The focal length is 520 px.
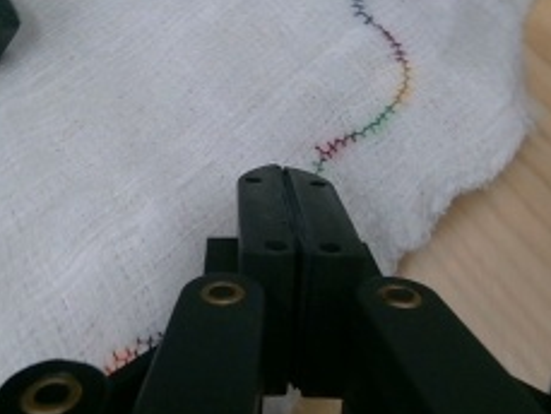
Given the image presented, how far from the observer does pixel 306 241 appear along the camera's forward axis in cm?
7.7

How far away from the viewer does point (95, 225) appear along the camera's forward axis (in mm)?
104

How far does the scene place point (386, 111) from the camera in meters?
0.120

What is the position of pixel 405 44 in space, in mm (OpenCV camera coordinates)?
(32, -41, 133)

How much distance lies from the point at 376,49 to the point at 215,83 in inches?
1.61

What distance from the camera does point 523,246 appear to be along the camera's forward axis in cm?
12.1

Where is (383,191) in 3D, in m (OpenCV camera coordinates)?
(0.022, -0.003, 0.107)

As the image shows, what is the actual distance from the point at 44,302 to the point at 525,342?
0.318ft

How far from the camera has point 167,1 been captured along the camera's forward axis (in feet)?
0.495

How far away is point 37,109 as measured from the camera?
136 millimetres

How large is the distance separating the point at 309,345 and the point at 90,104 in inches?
3.71

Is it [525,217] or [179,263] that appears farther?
[525,217]

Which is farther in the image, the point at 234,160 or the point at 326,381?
the point at 234,160

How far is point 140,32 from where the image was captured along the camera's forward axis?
14.7cm

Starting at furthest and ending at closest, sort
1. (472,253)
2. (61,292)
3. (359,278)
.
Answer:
(472,253) > (61,292) > (359,278)

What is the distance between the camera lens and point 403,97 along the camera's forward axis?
0.403 ft

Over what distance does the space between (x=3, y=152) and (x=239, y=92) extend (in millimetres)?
63

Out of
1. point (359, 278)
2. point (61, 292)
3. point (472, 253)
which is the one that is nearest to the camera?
point (359, 278)

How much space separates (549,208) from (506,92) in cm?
3.1

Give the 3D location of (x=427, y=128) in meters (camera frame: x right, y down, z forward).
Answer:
(0.033, -0.017, 0.117)

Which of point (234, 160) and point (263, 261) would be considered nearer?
point (263, 261)

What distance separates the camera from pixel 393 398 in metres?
0.060

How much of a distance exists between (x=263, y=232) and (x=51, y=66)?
97mm
